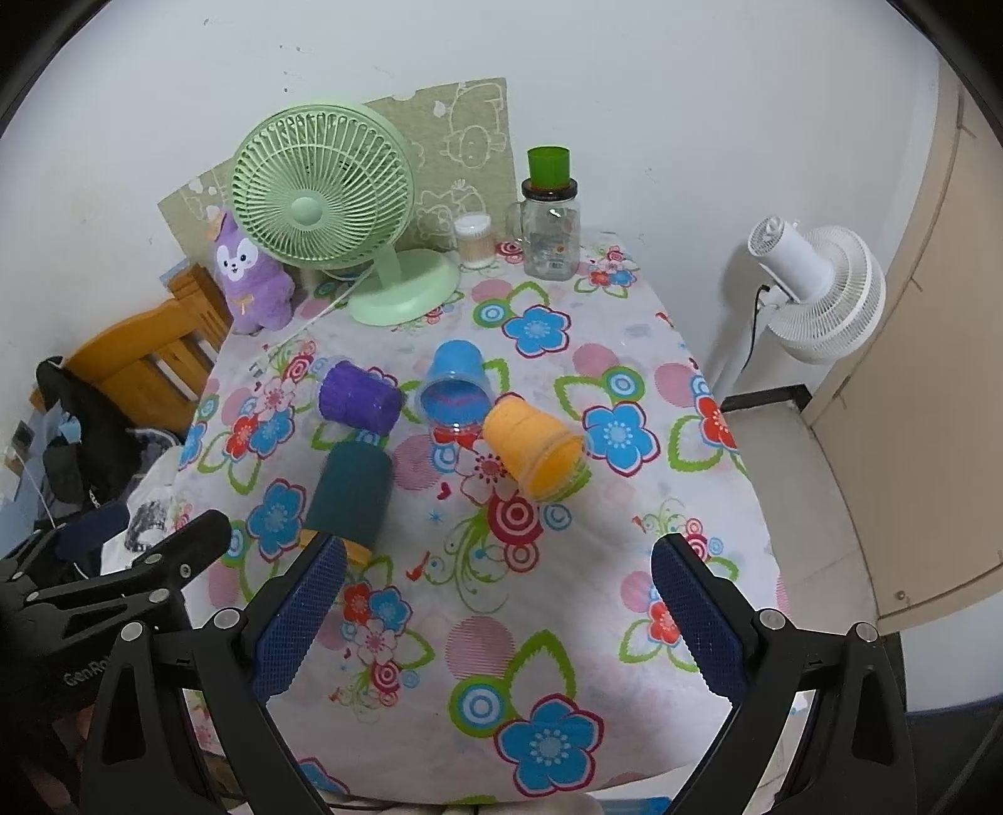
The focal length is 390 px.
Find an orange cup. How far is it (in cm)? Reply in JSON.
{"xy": [538, 448], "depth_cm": 30.1}
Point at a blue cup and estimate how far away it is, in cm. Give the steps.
Pixel: (454, 394)
Opposite edges: (440, 345), (463, 429)
Size in the image = √((463 - 440)² + (429 - 345)²) = 87 px
Physical size ≈ 9.0 cm
Depth = focal length · physical size / size in the image = 390 · 9.0 / 87 = 40.3 cm
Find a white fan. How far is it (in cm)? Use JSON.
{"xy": [813, 278], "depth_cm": 46.4}
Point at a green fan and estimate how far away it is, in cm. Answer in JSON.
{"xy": [321, 188], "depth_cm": 29.3}
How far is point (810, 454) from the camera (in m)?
1.07
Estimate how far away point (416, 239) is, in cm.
58.2
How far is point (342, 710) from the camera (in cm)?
25.5
